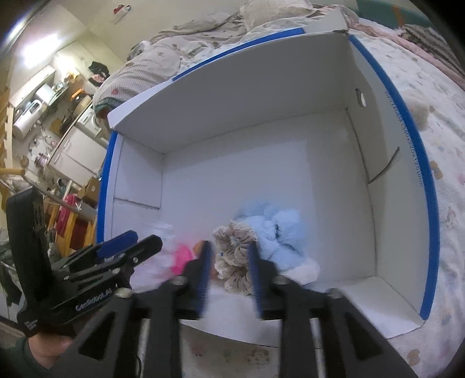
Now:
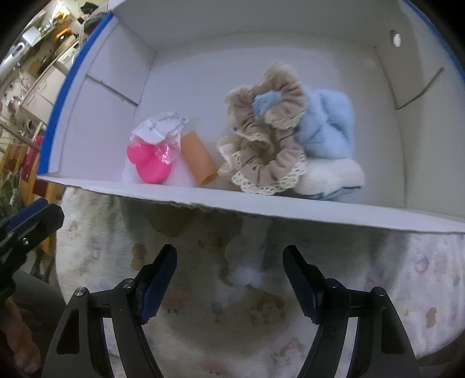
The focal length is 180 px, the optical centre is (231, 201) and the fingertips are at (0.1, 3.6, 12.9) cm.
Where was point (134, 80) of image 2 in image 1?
[151, 188]
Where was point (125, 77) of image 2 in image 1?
[144, 188]
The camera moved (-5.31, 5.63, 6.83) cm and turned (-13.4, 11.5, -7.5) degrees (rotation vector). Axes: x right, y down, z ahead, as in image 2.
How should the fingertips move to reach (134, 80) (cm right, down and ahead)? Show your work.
Match in image 1: (151, 188)
Lens distortion: too large to triangulate
Depth by eye ≈ 17.3 cm
Right of the camera ≈ -13.0 cm
Down from the camera ≈ -16.3 cm
From the fingertips = (right, down, depth) - fingertips = (-13.0, -16.3, 17.3) - (0.1, 3.6, 12.9) = (-13.1, -19.9, 4.4) cm
Would the fingertips close on that exact spot? no
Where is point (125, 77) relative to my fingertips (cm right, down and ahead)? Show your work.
Match in image 1: (144, 188)
Lens distortion: too large to triangulate
Depth by eye ≈ 15.7 cm
Right of the camera ≈ -13.5 cm
Down from the camera ≈ -15.9 cm
From the fingertips = (right, down, depth) - fingertips = (-13.5, -15.9, 15.7) - (0.1, 3.6, 12.9) = (-13.6, -19.5, 2.8) cm
Would the fingertips close on that exact spot? no
